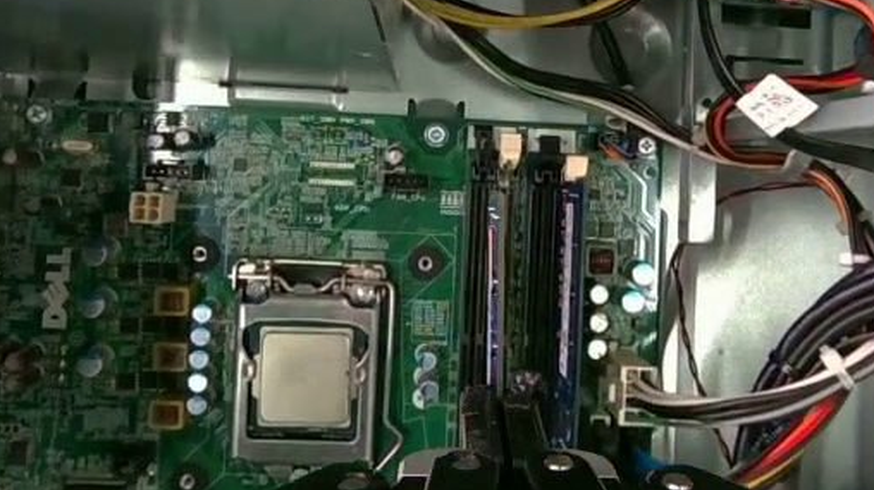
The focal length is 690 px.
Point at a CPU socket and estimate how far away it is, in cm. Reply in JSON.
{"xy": [315, 320], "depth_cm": 22.3}
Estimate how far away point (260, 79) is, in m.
0.227
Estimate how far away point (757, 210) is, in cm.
25.3
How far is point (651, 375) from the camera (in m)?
0.211
